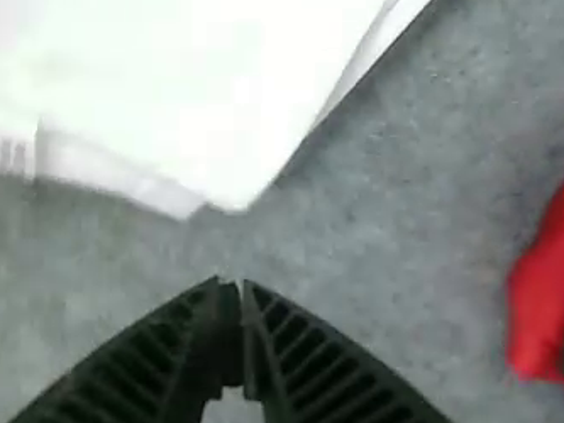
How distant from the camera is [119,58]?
0.20 metres

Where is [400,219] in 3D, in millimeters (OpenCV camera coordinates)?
(33, 2, 213)

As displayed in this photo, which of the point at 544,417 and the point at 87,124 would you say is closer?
the point at 87,124

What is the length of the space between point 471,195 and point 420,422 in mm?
122

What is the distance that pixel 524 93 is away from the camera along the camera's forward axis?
201 millimetres

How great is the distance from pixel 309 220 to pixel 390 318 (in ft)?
0.13

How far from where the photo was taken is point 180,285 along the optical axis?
0.22 metres

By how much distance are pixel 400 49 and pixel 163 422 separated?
12.7 cm

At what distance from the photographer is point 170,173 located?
0.682ft

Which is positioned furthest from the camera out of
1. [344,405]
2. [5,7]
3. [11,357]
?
[11,357]

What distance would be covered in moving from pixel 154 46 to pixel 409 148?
7.2 centimetres

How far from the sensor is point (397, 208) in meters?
0.21

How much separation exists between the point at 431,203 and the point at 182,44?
0.08 metres

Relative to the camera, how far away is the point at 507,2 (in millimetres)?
192

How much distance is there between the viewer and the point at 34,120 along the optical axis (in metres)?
0.20

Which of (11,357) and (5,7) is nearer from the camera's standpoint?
(5,7)

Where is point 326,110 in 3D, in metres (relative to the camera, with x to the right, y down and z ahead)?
(0.012, -0.027, 0.202)

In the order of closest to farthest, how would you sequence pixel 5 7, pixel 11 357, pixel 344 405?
pixel 344 405, pixel 5 7, pixel 11 357

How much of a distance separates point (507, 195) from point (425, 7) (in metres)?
0.06

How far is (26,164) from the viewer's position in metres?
0.21

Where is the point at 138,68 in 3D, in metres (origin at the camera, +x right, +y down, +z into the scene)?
(-0.037, -0.037, 0.197)

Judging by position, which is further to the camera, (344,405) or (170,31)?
(170,31)

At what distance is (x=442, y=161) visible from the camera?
207 millimetres
